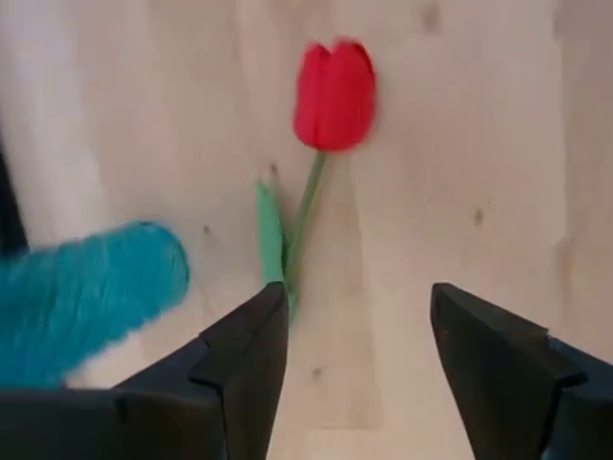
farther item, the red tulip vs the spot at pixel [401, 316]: The spot at pixel [401, 316]
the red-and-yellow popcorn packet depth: Not found
